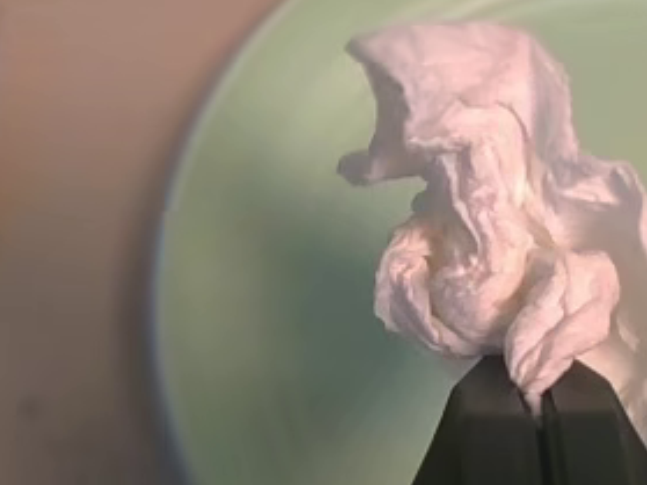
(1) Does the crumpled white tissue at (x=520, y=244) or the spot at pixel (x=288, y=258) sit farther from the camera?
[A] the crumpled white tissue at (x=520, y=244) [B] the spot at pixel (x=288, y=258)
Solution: [B]
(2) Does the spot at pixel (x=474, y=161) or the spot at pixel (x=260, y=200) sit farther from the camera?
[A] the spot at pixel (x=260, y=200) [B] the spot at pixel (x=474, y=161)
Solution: [A]
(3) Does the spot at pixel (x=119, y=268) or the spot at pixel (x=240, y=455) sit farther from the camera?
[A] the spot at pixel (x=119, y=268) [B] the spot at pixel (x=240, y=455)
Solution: [A]
